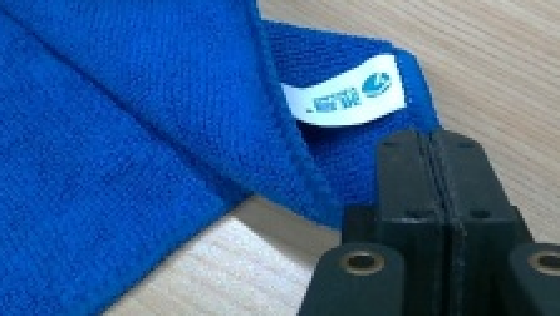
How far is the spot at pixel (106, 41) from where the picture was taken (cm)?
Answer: Its depth is about 16.4 centimetres.
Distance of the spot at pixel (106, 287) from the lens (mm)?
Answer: Roughly 140 millimetres.
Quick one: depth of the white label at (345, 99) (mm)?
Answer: Somewhere near 135 millimetres.
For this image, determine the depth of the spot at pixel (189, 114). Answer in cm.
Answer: I'd estimate 14.1 centimetres.
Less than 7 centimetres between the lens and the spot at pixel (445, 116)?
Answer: No.
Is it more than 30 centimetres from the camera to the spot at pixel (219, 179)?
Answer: No.
